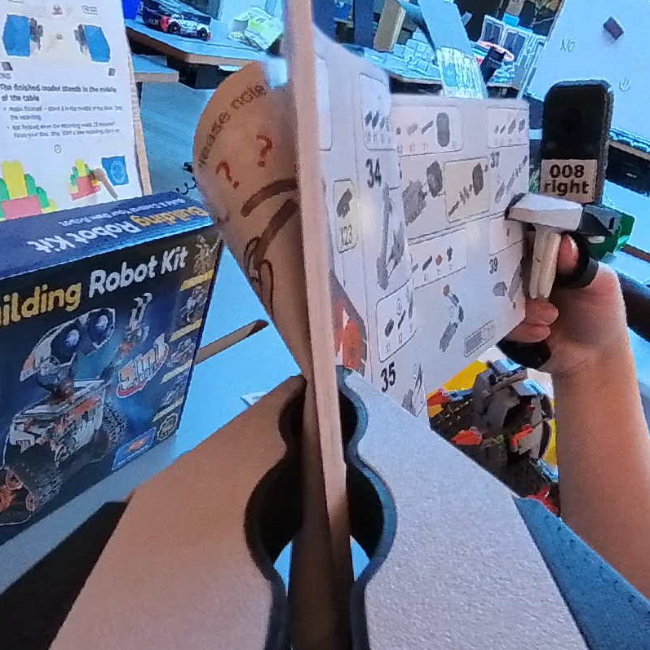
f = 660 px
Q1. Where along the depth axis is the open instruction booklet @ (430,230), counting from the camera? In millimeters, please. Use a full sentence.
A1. The open instruction booklet @ (430,230) sits 305mm from the camera.

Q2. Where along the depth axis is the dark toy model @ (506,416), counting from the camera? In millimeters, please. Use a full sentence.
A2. The dark toy model @ (506,416) sits 607mm from the camera.

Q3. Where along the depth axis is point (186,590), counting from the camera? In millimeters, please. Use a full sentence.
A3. Point (186,590) sits 77mm from the camera.

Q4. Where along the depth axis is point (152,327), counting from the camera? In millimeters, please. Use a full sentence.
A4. Point (152,327) sits 519mm from the camera.

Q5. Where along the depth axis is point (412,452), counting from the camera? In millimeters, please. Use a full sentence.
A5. Point (412,452) sits 104mm from the camera.

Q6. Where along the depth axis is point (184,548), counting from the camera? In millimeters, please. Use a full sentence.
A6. Point (184,548) sits 84mm from the camera.

